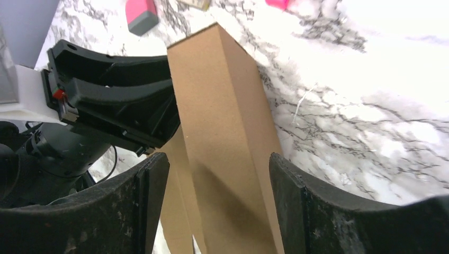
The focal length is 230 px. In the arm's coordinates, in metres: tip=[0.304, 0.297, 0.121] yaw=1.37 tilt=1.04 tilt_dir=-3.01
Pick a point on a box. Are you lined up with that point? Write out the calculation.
Box: pixel (231, 139)
Where the gripper would land if it went straight down: (226, 156)
Offset right in the picture ≈ 0.003 m
Offset up in the picture ≈ 0.012 m
Picture right, in the arm's axes = (cos(yaw), sin(yaw)) = (cos(1.37), sin(1.37)) = (0.199, 0.980)
Picture up, in the arm's axes = (-sin(yaw), cos(yaw)) = (-0.980, 0.199)
Move = offset right * picture right + offset up * picture up = 0.003 * (0.199, 0.980) + 0.012 * (-0.980, 0.199) = (-0.011, 0.005) m
Target = tip + move = (0.304, 0.297) + (-0.011, 0.005) = (0.293, 0.302) m
Distance to move = sqrt((-0.011)^2 + 0.005^2) = 0.012 m
Lined up (within 0.02 m)? 0.012 < 0.02, so yes
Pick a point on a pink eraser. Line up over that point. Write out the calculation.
Pink eraser: pixel (142, 19)
Where the gripper would land if it went straight down: (226, 156)
Offset right in the picture ≈ -0.171 m
Offset up in the picture ≈ 0.186 m
Picture right, in the arm's axes = (cos(yaw), sin(yaw)) = (cos(1.37), sin(1.37)) = (0.199, 0.980)
Picture up, in the arm's axes = (-sin(yaw), cos(yaw)) = (-0.980, 0.199)
Move = offset right * picture right + offset up * picture up = -0.171 * (0.199, 0.980) + 0.186 * (-0.980, 0.199) = (-0.216, -0.131) m
Target = tip + move = (0.304, 0.297) + (-0.216, -0.131) = (0.088, 0.166) m
Distance to move = sqrt((-0.216)^2 + (-0.131)^2) = 0.253 m
Lined up before the move (within 0.02 m)? 0.253 >= 0.02, so no
